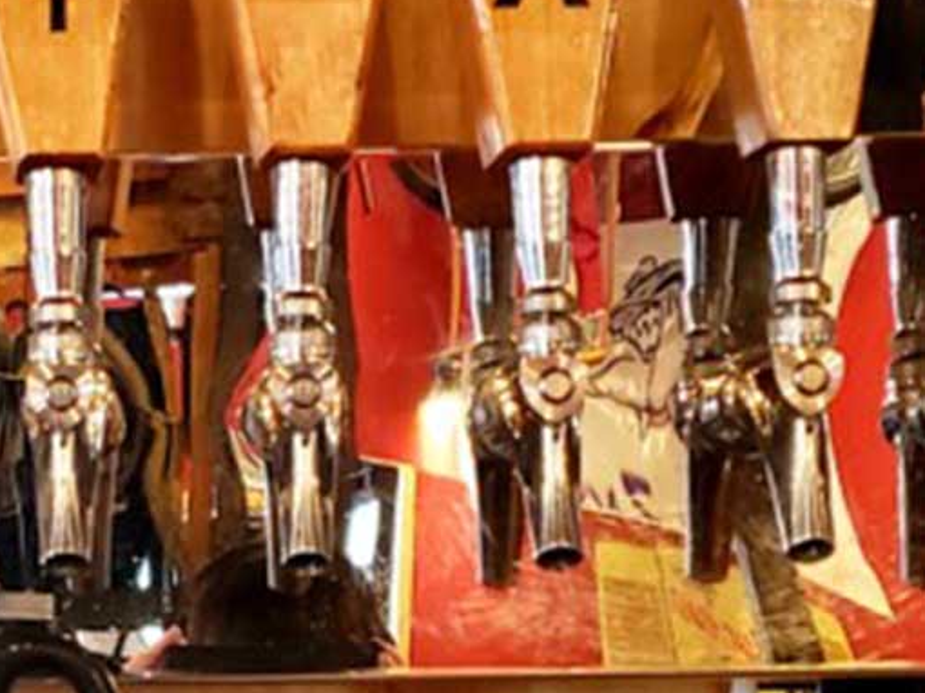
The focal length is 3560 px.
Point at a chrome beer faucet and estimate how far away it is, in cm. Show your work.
Pixel: (300, 372)
Opposite edges: (300, 570), (303, 160)
Size in pixels = √((303 − 300)² + (570 − 160)²) = 410 px
True size ≈ 13.2 cm
Depth = focal length × true size ÷ size in pixels = 3560 × 13.2 ÷ 410 = 114.6 cm
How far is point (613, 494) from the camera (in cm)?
134.3
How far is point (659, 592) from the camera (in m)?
1.34
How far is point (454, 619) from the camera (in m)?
1.34
